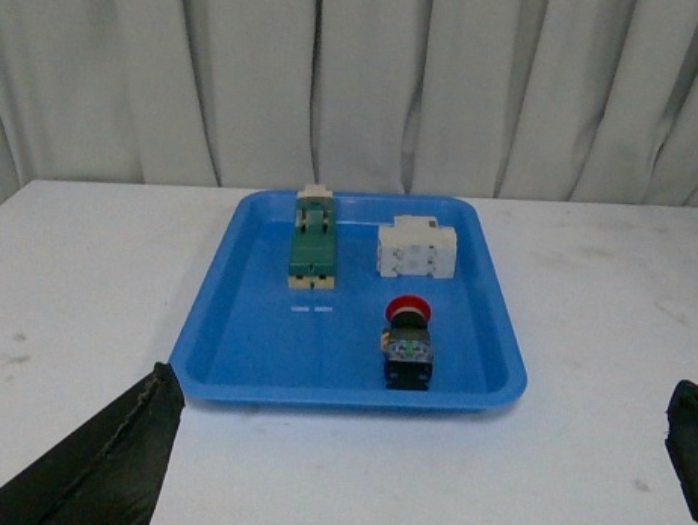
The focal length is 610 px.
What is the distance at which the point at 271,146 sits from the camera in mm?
731

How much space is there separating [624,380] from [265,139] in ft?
1.544

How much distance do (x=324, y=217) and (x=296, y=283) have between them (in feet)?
0.279

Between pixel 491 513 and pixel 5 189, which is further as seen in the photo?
pixel 5 189

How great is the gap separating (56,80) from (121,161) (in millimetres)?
116

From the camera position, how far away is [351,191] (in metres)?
0.762

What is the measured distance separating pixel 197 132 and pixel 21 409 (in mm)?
382

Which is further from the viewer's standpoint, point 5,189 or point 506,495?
point 5,189

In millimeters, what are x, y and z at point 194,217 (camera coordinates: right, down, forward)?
(-180, -53, 707)

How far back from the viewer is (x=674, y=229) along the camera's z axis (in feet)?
2.325

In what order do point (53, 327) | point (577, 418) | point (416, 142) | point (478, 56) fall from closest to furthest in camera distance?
1. point (577, 418)
2. point (53, 327)
3. point (478, 56)
4. point (416, 142)

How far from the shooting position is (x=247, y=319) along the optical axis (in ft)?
1.794

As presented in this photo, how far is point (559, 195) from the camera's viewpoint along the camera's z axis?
2.470 feet

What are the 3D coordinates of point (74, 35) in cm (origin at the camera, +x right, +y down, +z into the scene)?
(-30.2, -25.0, 66.0)

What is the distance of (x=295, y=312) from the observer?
21.91 inches

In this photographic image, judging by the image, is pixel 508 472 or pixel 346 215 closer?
pixel 508 472

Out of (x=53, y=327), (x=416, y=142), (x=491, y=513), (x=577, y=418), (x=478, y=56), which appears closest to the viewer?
(x=491, y=513)

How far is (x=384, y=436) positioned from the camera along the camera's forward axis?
43.5 centimetres

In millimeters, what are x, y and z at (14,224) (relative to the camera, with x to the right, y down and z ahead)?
(-380, -43, 687)

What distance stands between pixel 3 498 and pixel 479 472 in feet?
1.246

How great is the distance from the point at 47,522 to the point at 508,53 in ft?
2.161

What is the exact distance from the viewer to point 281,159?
74.3cm

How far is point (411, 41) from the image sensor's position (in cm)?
63.5
